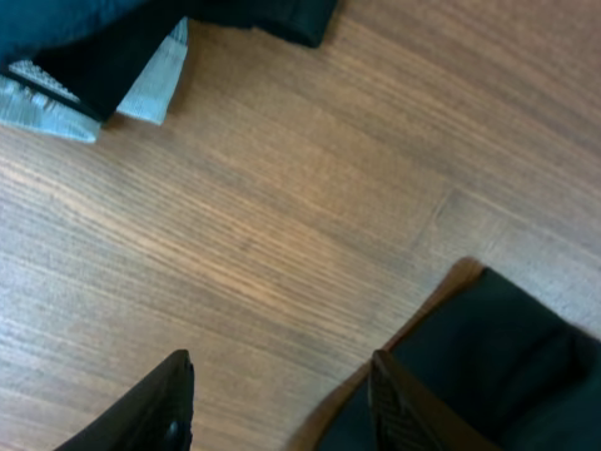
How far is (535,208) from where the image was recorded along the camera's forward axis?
8.43 inches

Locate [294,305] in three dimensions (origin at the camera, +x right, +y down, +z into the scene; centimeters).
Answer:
(-0.3, 4.0, 20.6)

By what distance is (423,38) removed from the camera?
7.42 inches

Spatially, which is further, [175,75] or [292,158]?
[292,158]

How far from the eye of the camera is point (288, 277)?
202 millimetres

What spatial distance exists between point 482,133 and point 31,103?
0.649 feet

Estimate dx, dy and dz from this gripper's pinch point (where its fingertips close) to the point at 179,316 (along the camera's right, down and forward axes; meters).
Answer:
(-0.055, 0.011, 0.103)

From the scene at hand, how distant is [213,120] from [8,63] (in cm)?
9.4

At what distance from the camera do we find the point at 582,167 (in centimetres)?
21.3

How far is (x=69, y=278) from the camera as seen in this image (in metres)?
0.187

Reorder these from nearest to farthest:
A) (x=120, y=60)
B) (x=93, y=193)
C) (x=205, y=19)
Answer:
(x=120, y=60) < (x=205, y=19) < (x=93, y=193)

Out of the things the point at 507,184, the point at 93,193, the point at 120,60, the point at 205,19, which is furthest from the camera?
the point at 507,184

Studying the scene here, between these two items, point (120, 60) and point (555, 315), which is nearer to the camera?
point (120, 60)

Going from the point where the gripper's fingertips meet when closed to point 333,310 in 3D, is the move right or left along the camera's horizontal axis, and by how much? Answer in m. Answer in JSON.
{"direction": "right", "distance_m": 0.021}

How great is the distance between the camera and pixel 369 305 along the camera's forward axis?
0.212 metres

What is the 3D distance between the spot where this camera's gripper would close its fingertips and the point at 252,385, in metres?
0.128

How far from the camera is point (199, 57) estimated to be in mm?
176

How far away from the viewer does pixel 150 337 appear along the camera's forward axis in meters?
0.199

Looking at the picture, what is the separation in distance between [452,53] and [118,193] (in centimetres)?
16.8

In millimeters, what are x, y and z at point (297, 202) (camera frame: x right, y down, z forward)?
(-2, -11, 195)

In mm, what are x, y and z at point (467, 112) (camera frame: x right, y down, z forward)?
(81, -55, 198)

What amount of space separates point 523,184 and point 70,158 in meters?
0.219

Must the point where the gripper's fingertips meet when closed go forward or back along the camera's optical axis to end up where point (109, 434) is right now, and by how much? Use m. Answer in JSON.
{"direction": "back", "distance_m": 0.038}

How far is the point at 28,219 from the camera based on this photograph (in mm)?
179

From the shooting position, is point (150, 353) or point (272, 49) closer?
point (272, 49)

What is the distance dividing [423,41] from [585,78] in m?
0.086

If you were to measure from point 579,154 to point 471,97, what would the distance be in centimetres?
6.7
